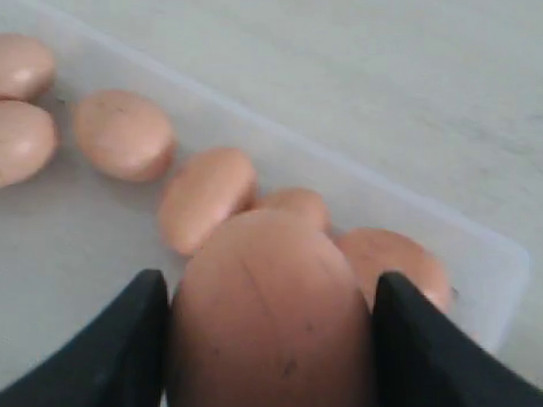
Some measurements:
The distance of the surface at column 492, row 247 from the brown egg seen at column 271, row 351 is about 23.7cm.
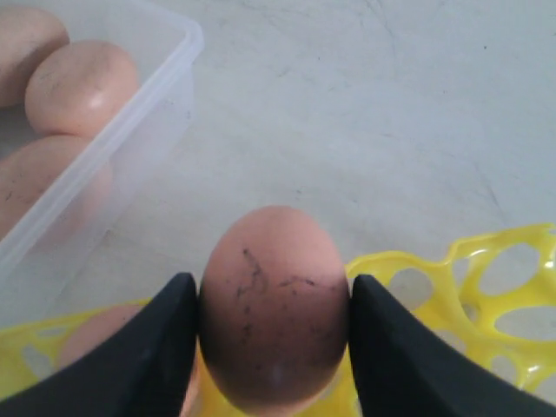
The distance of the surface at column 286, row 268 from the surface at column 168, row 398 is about 3.7cm.
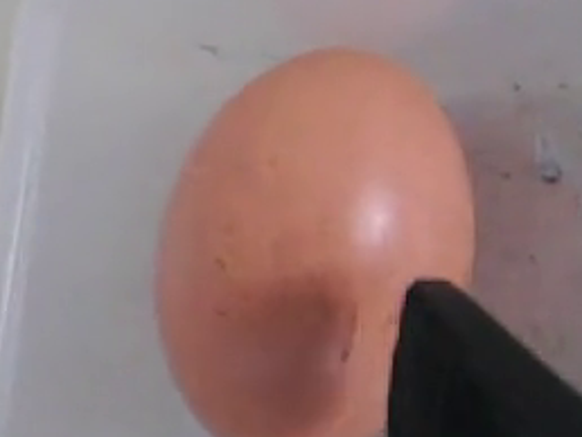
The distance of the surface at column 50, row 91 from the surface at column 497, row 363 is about 15.6cm.
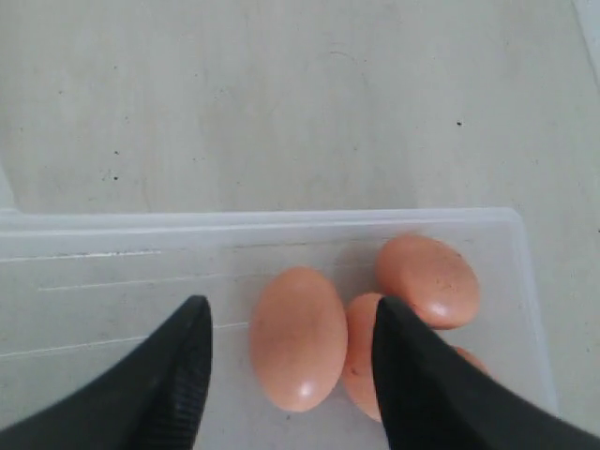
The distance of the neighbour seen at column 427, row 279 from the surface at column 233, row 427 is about 11.0cm.
